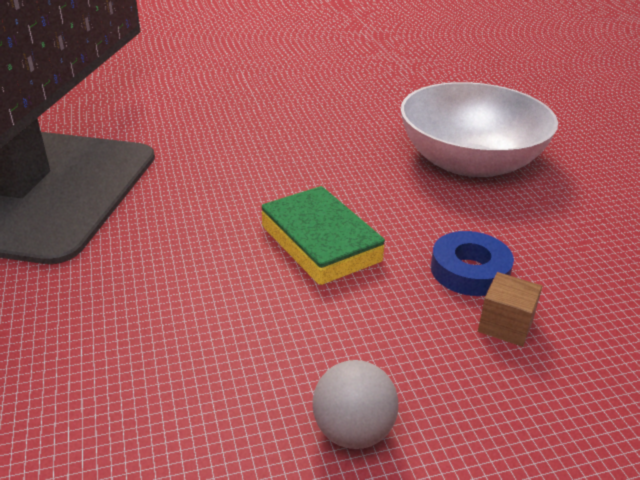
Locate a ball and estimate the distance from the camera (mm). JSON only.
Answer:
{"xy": [355, 404], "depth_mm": 422}

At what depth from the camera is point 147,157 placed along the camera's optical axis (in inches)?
29.41

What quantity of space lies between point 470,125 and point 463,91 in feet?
0.135

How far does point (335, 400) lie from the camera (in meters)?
0.426

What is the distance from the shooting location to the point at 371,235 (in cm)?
61.0

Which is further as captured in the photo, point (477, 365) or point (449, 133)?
point (449, 133)

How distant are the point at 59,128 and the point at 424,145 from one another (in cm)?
43.7

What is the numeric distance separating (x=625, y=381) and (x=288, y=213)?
315 millimetres

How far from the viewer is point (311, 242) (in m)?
0.599

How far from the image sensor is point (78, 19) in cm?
71.6

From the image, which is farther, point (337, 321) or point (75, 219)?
point (75, 219)

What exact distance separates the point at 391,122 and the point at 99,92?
0.389 m

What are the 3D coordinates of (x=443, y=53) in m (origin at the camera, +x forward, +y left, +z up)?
(1.049, -0.190, 0.287)

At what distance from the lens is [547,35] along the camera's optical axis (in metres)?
1.125

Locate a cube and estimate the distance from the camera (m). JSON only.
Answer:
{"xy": [509, 308], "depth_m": 0.521}

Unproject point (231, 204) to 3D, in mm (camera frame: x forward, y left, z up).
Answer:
(693, 90, 36)

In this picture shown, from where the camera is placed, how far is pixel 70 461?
17.41 inches

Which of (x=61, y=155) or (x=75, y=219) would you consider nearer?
(x=75, y=219)

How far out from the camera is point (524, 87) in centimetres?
94.9
